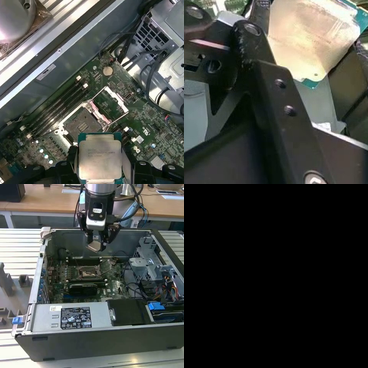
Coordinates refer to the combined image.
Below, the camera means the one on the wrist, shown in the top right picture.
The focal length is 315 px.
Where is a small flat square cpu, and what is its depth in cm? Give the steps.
Position in the image: (310, 33)
Opposite edges: (270, 9), (346, 53)
Size in pixels = sqrt((346 - 270)^2 + (53 - 9)^2) = 88 px
Physical size ≈ 4.2 cm
Depth = focal length * physical size / size in pixels = 315 * 4.2 / 88 = 15.0 cm
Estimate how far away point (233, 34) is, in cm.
11.1
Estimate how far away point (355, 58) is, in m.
0.142
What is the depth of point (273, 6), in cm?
13.6
